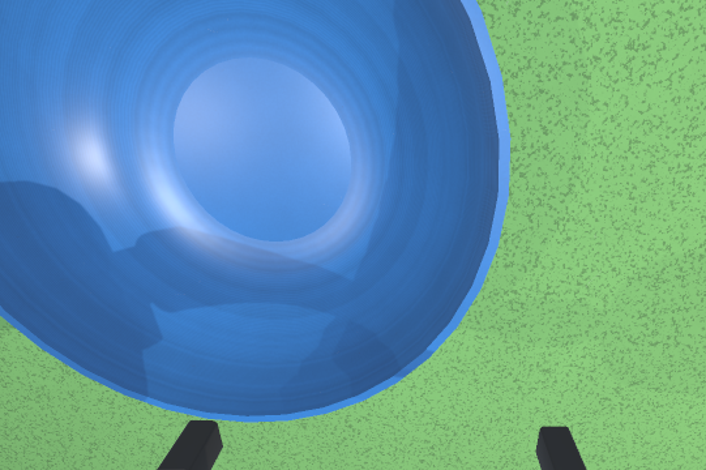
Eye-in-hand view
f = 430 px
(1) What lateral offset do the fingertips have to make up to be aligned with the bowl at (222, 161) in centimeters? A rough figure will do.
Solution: 7 to the left
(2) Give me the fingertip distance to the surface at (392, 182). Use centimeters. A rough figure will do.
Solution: 10
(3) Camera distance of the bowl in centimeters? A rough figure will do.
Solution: 17
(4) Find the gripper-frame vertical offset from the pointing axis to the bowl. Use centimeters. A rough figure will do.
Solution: 6 up
